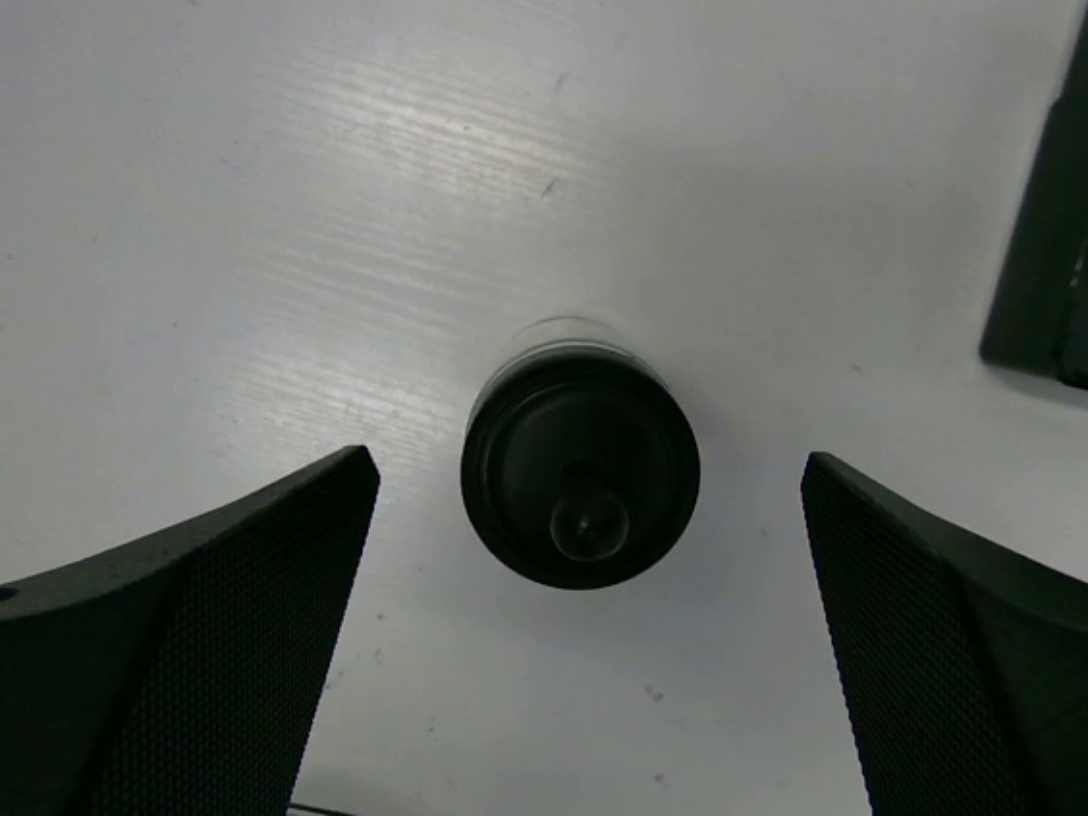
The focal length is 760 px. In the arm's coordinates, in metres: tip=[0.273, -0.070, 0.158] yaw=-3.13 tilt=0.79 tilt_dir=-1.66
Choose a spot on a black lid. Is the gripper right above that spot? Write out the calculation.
Black lid: at (581, 454)
Where the gripper would land: (575, 431)
Gap right in the picture ≈ 0.001 m
Gap up in the picture ≈ -0.005 m
Picture right, in the arm's axes = (cos(yaw), sin(yaw)) = (cos(-3.13), sin(-3.13)) = (-1.000, -0.012)
Picture up, in the arm's axes = (-sin(yaw), cos(yaw)) = (0.012, -1.000)
Move = gap right * picture right + gap up * picture up = 0.001 * (-1.000, -0.012) + (-0.005) * (0.012, -1.000) = (-0.001, 0.005) m
Goal = tip + move = (0.273, -0.070) + (-0.001, 0.005) = (0.272, -0.065) m
Distance to move = sqrt((-0.001)^2 + 0.005^2) = 0.005 m
Lined up (within 0.02 m)? 0.005 < 0.02, so yes
